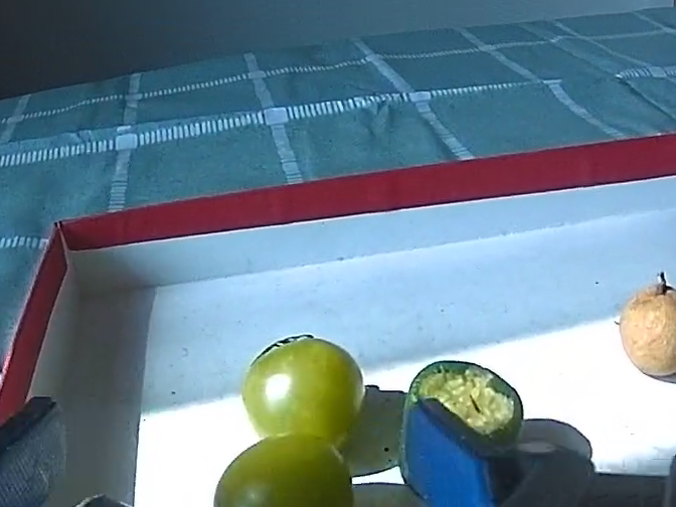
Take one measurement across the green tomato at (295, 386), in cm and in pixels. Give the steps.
Real size ≈ 3.3 cm
Endpoints: (244, 380), (363, 395)
Size in pixels = √((363 − 244)² + (395 − 380)²) = 120 px
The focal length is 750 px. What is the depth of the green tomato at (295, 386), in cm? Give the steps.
Depth = focal length × real size ÷ size in pixels = 750 × 3.3 ÷ 120 = 20.6 cm
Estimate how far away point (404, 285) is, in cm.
27.9
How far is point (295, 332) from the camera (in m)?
0.263
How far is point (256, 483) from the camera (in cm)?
16.8
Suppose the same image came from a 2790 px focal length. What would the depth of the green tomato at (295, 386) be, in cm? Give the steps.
Depth = focal length × real size ÷ size in pixels = 2790 × 3.3 ÷ 120 = 76.7 cm
